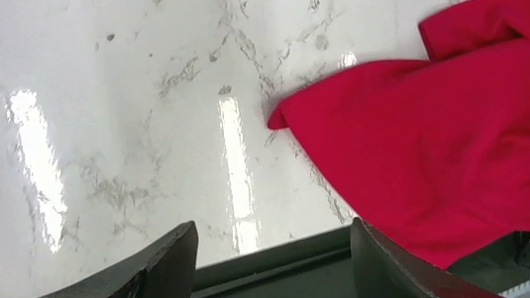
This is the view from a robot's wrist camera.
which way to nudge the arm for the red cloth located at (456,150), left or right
right
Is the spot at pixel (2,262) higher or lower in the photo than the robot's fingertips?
lower
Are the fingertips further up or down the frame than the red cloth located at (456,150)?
down
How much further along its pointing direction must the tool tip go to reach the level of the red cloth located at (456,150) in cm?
18.7
